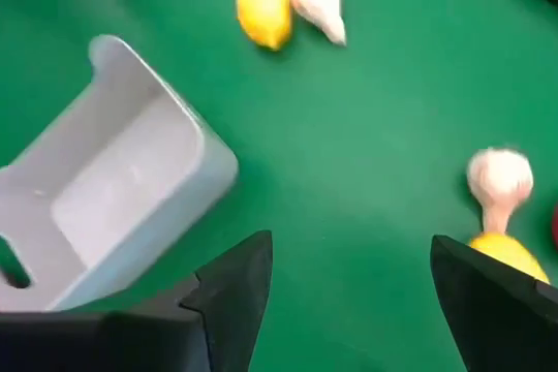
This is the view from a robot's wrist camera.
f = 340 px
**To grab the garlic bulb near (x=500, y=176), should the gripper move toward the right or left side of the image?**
right

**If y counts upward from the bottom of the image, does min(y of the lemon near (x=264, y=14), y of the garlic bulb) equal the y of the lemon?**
no

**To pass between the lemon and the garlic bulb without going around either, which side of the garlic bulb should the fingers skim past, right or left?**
left

